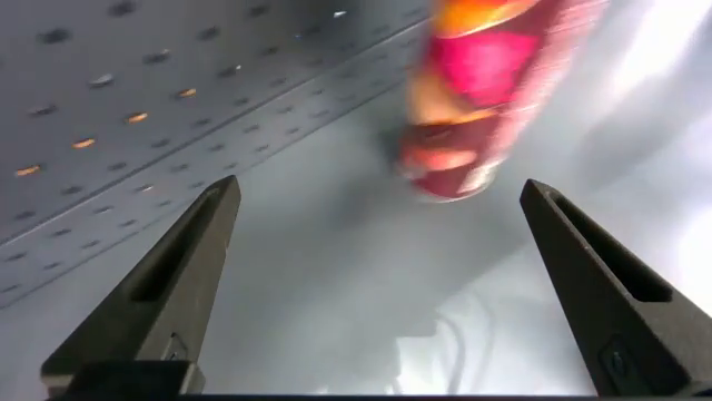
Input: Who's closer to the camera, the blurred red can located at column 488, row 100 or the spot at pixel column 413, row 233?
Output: blurred red can located at column 488, row 100
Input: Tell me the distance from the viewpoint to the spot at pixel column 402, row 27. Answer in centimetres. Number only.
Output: 24.1
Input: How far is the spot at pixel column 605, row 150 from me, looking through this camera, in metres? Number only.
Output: 0.260
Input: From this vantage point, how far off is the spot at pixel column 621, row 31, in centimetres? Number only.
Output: 30.9
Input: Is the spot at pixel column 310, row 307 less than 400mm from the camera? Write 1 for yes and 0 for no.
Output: 1
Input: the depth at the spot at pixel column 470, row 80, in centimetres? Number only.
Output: 14.5
